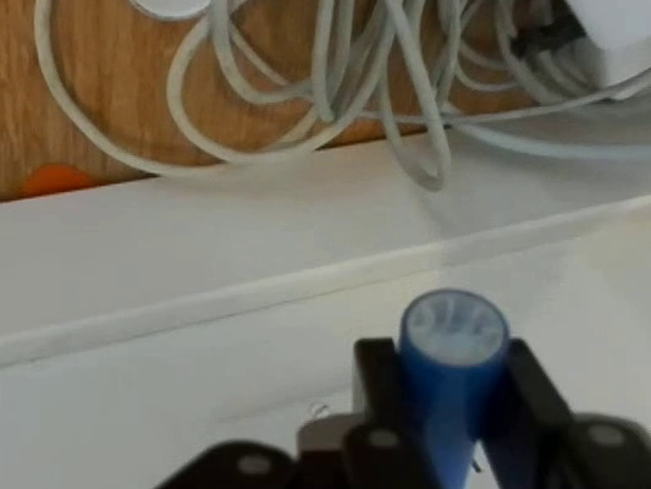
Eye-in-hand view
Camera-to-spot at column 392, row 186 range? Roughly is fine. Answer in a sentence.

Its depth is about 36 cm.

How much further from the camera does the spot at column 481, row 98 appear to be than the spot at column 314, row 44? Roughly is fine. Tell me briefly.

Approximately 7 cm.

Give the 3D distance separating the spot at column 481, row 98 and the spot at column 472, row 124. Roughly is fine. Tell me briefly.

Best guess: 1 cm.

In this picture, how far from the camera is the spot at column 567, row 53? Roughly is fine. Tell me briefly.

Looks like 35 cm.

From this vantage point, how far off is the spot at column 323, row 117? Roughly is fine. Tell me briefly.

31 cm from the camera.

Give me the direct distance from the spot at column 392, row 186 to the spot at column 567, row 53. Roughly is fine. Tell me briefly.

Best guess: 8 cm.

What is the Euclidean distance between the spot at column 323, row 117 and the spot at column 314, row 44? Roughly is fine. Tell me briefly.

Somewhere around 3 cm.

